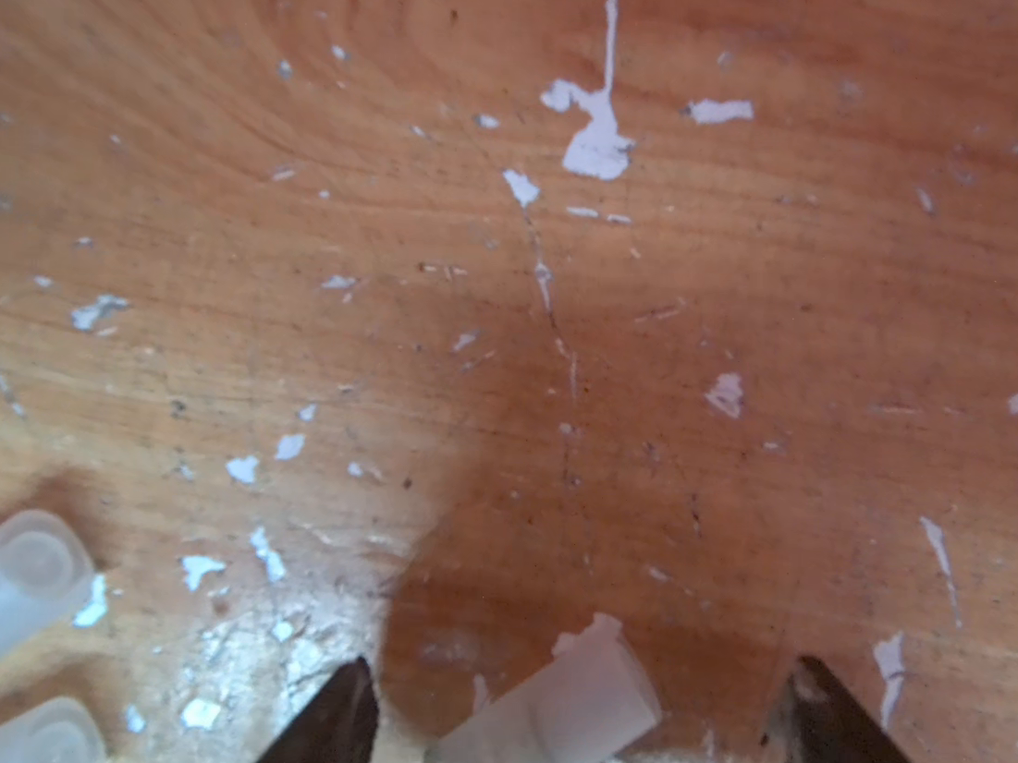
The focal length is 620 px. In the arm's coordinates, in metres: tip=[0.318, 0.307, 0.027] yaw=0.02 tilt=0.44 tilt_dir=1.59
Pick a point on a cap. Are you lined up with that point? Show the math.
Cap: pixel (540, 736)
Going straight down, the gripper lands at: (573, 655)
Gap right in the picture ≈ -0.005 m
Gap up in the picture ≈ -0.013 m
Picture right, in the arm's axes = (cos(yaw), sin(yaw)) = (cos(0.02), sin(0.02)) = (1.000, 0.020)
Picture up, in the arm's axes = (-sin(yaw), cos(yaw)) = (-0.020, 1.000)
Move = gap right * picture right + gap up * picture up = -0.005 * (1.000, 0.020) + (-0.013) * (-0.020, 1.000) = (-0.005, -0.013) m
Goal = tip + move = (0.318, 0.307) + (-0.005, -0.013) = (0.313, 0.294) m
Distance to move = sqrt((-0.005)^2 + (-0.013)^2) = 0.014 m
Lined up (within 0.02 m)? 0.014 < 0.02, so yes
